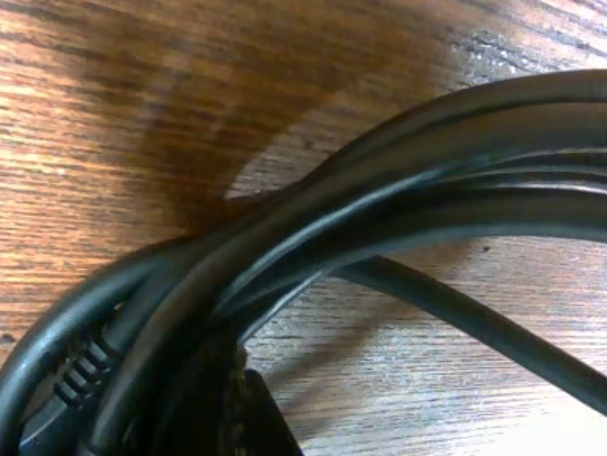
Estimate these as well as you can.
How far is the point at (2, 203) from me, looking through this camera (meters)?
In this image, the depth of the point at (2, 203) is roughly 0.062 meters.
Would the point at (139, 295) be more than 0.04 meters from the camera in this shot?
yes
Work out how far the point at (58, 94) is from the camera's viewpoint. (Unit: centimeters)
The estimated depth of the point at (58, 94) from the camera is 5.9 centimeters.
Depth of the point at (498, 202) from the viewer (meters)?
The point at (498, 202) sits 0.069 meters from the camera.
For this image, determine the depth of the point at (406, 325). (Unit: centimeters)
Along the camera's viewing axis, the point at (406, 325) is 11.5 centimeters out.
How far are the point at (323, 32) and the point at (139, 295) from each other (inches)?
In the real scene, the point at (323, 32) and the point at (139, 295) are separated by 1.8 inches, point to point.
